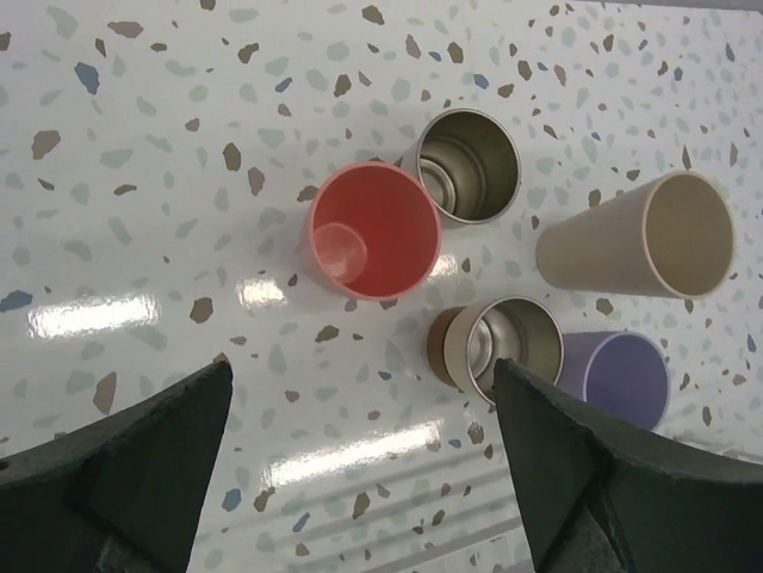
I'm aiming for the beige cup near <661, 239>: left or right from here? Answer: right
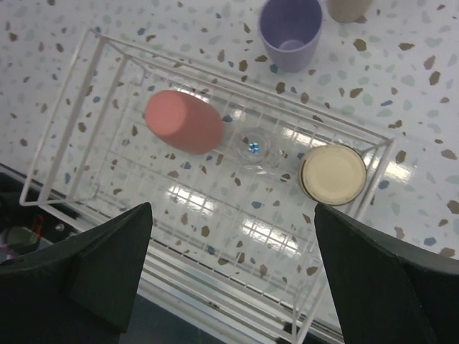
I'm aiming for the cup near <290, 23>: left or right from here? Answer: right
